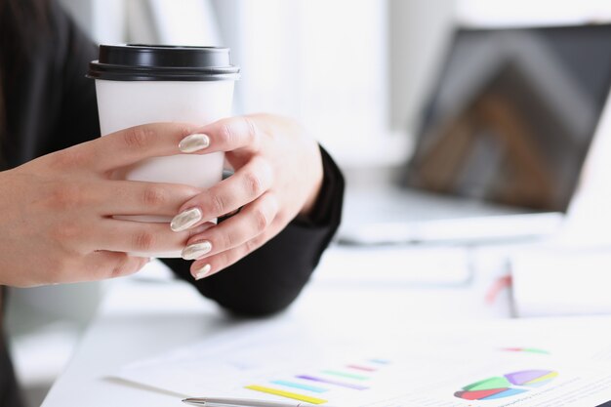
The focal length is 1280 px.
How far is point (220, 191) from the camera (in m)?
0.80
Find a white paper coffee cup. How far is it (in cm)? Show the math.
Position in the image: (164, 101)
Edge pixels: (150, 45), (180, 256)
Apparent size = √((180 − 150)² + (256 − 45)²) = 213 px
True size ≈ 12.8 cm
Depth = focal length × true size ÷ apparent size = 1280 × 12.8 ÷ 213 = 76.9 cm
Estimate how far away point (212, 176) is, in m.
0.81
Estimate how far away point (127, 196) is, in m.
0.78
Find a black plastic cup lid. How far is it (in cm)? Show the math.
Position in the image: (163, 63)
Edge pixels: (89, 63), (239, 69)
Apparent size = √((239 − 89)² + (69 − 63)²) = 150 px
True size ≈ 8.9 cm
Depth = focal length × true size ÷ apparent size = 1280 × 8.9 ÷ 150 = 75.9 cm
